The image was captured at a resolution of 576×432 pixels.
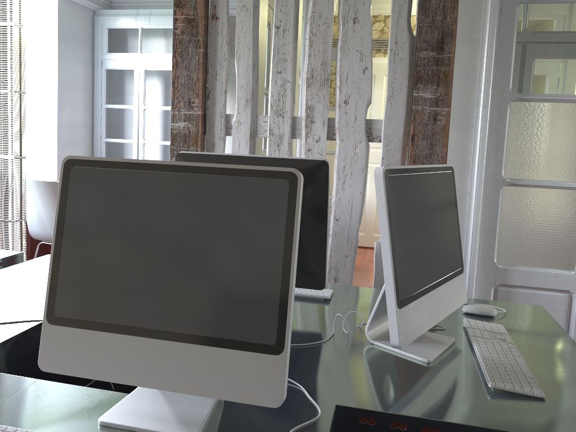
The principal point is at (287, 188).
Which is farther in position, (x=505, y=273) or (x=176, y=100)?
(x=176, y=100)

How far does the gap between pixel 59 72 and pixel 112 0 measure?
4.41 ft

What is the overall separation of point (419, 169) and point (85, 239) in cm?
82

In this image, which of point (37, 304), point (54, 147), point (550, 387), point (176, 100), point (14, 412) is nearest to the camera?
point (14, 412)

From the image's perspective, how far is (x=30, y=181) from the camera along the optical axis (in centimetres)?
345

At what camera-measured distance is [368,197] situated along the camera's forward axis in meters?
6.04

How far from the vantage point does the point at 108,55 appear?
6.26m

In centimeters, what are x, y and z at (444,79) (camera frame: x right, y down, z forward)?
(76, -53, 241)

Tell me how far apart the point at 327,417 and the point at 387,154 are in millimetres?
1743

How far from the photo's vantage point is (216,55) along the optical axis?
8.80ft

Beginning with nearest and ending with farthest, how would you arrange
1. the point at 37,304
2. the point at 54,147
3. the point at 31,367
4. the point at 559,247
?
the point at 31,367
the point at 37,304
the point at 559,247
the point at 54,147

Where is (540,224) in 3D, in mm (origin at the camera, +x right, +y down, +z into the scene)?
(1235, 176, 2433)

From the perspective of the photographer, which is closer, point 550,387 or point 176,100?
point 550,387

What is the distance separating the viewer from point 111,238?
3.11ft

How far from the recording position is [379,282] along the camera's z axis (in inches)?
103

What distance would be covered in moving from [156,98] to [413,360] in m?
5.92

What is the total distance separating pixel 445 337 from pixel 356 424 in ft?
1.58

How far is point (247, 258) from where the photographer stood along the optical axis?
35.1 inches

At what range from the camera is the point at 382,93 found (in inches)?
232

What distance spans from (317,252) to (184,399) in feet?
2.13

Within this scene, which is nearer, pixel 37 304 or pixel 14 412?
pixel 14 412

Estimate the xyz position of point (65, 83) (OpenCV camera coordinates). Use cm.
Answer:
(-260, -122, 583)

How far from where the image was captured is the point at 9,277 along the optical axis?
70.5 inches
